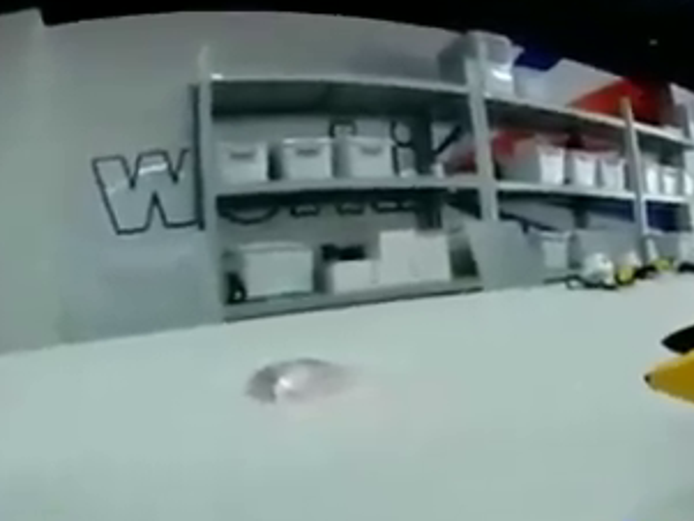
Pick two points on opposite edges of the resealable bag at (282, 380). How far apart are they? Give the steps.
Real size ≈ 10.0 cm
Endpoints: (247, 380), (347, 380)
Size in the image = 347 − 247 = 100 px
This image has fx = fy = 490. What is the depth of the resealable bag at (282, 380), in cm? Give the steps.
Distance = focal length × real size / size in the image = 490 × 10.0 / 100 = 49.0 cm
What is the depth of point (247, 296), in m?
2.47
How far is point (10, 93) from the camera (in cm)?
204.6
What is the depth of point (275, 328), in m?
0.97
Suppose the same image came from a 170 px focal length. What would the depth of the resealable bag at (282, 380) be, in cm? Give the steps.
Distance = focal length × real size / size in the image = 170 × 10.0 / 100 = 17.0 cm
